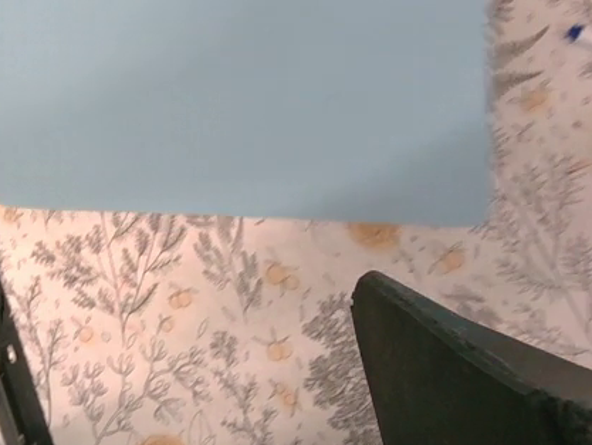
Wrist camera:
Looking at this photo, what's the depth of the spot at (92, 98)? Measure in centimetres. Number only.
29.9
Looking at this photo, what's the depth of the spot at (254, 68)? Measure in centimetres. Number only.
26.4
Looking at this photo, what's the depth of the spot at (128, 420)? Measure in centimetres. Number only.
38.4
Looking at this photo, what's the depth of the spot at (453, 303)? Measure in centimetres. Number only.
39.1
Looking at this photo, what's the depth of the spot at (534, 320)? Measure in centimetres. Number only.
39.1
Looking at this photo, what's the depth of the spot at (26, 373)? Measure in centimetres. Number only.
38.8
